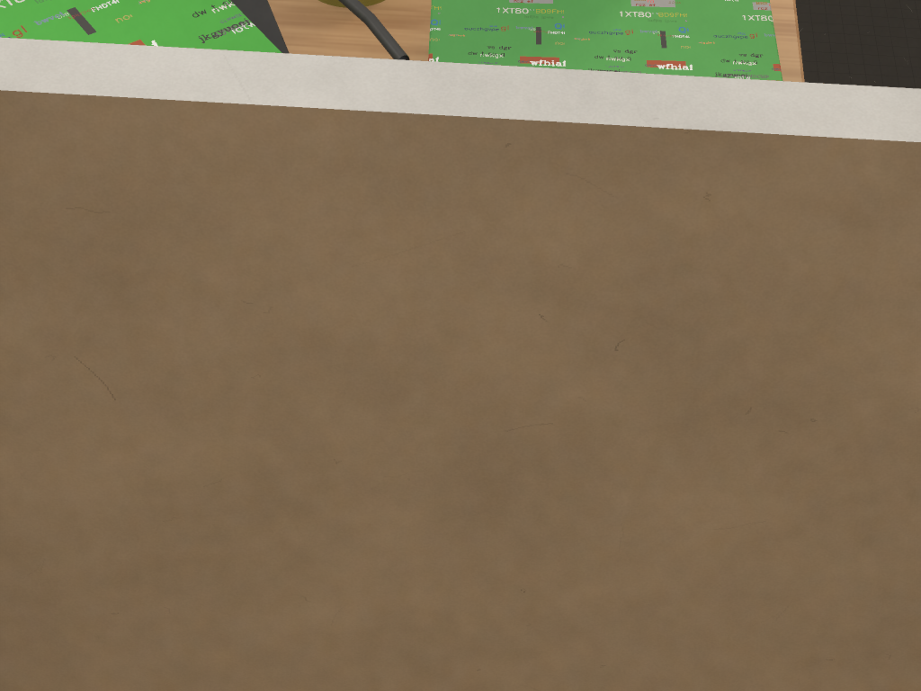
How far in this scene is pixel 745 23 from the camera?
0.893 meters

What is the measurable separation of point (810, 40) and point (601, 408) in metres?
2.101

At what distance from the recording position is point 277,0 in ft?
3.236

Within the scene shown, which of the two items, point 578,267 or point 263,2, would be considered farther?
point 263,2

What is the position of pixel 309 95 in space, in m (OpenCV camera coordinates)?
(-0.037, -0.061, 0.411)

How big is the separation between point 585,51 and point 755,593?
1.311ft

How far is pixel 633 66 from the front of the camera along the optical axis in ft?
2.846

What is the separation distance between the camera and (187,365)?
1.585ft

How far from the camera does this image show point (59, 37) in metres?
0.834

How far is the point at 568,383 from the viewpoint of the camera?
1.570 ft

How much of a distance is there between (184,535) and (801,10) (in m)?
2.142

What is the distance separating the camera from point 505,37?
0.881 meters

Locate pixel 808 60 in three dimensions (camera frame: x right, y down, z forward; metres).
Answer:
(0.502, -0.411, 2.447)

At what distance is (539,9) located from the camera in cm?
89.7

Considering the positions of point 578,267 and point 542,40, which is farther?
point 542,40

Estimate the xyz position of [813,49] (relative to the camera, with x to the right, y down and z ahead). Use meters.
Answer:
(0.513, -0.430, 2.464)

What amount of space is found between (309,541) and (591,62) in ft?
1.320

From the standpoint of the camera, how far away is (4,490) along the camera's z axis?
1.752 feet

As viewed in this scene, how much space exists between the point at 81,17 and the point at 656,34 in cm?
29.4

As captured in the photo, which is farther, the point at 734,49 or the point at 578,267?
the point at 734,49

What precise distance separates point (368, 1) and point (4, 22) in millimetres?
226
